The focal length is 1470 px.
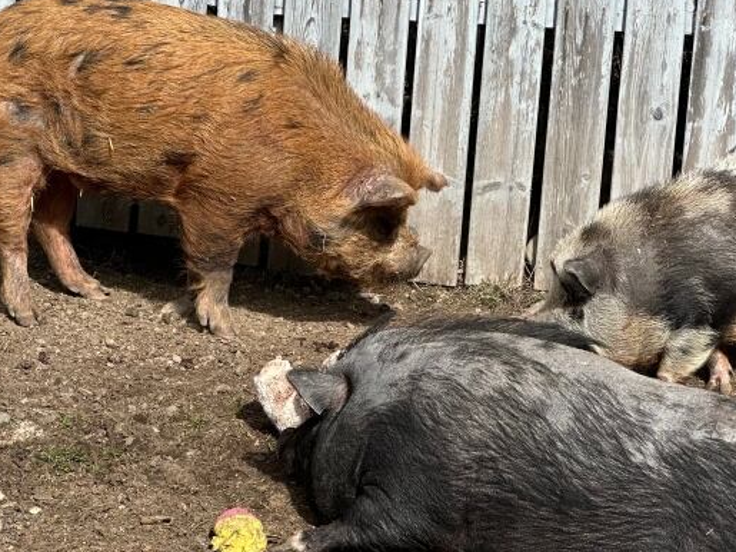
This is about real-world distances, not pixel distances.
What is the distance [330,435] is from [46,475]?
98cm

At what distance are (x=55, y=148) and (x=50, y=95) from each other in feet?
0.72

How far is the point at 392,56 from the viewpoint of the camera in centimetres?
647

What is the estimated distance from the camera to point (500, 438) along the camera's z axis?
4.24 metres

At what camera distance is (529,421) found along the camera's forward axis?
4231 millimetres

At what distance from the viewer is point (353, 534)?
4405 mm

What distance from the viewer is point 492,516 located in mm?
4215

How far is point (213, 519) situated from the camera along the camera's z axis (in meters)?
4.62

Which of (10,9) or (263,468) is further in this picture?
(10,9)

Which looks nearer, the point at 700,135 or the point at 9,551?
the point at 9,551

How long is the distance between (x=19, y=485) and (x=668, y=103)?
10.7ft

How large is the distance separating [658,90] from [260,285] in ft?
6.59

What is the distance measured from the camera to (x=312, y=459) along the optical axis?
465 centimetres

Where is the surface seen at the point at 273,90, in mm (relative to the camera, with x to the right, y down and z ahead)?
(-382, -749, 5982)

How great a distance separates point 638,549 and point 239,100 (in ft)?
8.97

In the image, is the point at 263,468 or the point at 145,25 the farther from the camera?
the point at 145,25

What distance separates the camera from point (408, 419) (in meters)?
4.36

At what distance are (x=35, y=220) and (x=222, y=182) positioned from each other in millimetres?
1034

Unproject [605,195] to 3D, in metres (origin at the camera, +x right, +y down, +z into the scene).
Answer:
(1.07, -0.37, 6.63)

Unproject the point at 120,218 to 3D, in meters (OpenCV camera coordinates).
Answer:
(-1.15, -0.27, 6.92)

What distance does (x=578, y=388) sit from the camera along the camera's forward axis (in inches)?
168
